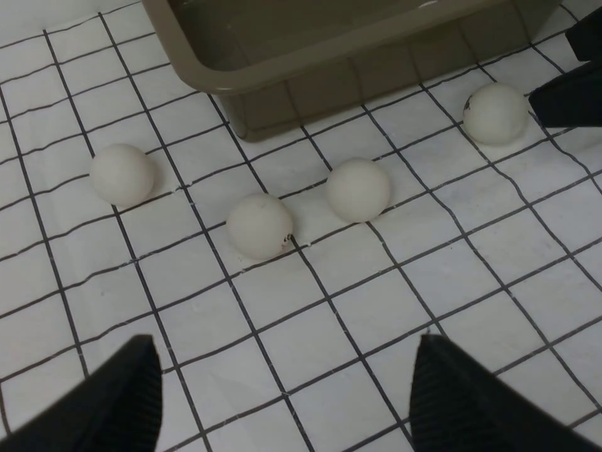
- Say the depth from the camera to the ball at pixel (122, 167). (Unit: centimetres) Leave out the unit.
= 36.0
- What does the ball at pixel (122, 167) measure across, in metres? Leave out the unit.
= 0.041
